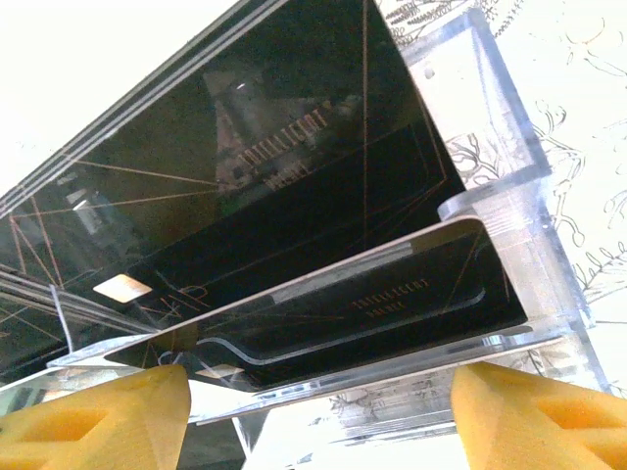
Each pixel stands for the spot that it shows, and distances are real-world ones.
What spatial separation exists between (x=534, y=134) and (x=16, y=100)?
31.1cm

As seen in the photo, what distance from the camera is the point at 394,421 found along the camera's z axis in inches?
5.93

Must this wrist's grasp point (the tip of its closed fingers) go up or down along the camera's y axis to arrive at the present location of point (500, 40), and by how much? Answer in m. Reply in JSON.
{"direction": "up", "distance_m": 0.104}

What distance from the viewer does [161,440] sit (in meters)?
0.08

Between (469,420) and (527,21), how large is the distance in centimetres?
12.9

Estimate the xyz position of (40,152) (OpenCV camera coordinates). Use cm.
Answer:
(-18.0, -5.4, 24.6)

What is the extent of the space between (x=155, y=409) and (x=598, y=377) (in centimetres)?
13.3

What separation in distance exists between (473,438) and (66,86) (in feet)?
0.91

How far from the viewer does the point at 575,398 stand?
0.07 metres

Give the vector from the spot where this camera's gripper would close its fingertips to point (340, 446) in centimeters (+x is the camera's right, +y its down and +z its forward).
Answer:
(0.9, 5.4, 6.7)

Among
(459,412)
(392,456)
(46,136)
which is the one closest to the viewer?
(459,412)

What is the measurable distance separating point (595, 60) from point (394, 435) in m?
0.15

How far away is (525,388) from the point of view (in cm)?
7.4

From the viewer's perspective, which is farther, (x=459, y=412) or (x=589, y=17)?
(x=589, y=17)

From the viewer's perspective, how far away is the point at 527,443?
6.3cm

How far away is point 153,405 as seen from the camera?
0.07 metres

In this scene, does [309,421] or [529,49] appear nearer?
[529,49]

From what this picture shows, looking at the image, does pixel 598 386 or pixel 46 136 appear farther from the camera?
pixel 46 136

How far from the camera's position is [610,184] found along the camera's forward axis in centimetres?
12.0

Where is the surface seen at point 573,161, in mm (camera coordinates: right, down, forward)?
(85, -24, 124)

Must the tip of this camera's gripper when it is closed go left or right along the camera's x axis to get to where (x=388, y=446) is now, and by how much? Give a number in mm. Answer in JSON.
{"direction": "right", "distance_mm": 28}

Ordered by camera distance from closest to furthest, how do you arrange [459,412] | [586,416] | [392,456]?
[586,416] < [459,412] < [392,456]

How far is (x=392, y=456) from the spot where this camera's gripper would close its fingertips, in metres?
0.08

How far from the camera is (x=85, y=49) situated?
22.6 centimetres

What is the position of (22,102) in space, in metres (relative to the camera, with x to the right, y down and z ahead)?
(-0.197, -0.089, 0.254)

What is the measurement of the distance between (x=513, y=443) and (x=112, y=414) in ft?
0.24

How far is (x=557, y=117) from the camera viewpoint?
12.6cm
